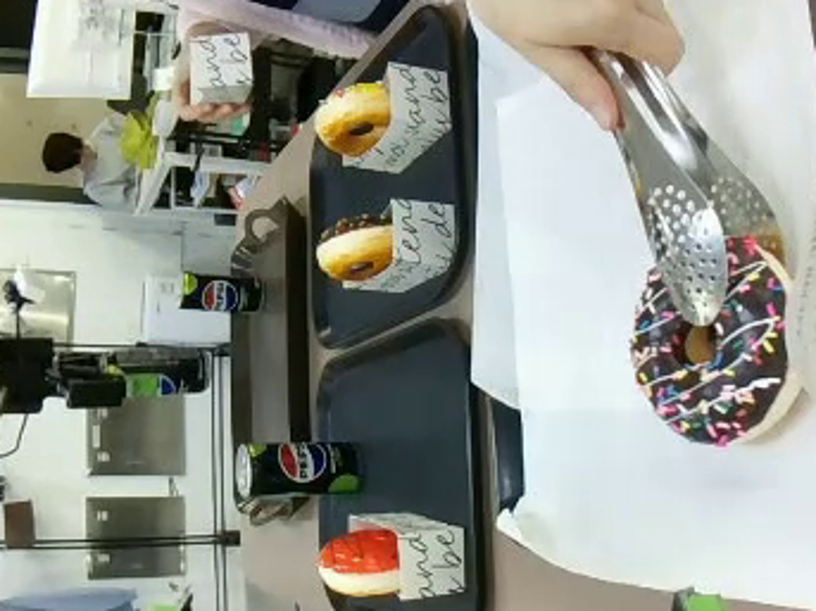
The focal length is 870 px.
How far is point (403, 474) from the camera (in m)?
0.693
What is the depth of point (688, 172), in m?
0.343
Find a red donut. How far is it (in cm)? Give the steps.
Location: (362, 559)
Edges: (360, 524), (360, 595)
Size in the image = 595 - 524 = 71 px
Actual size: about 5.4 cm
Distance from the camera = focal length * actual size / size in the image = 870 * 5.4 / 71 = 66.2 cm
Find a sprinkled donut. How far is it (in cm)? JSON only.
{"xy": [717, 372], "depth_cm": 34.5}
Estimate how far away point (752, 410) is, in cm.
32.6
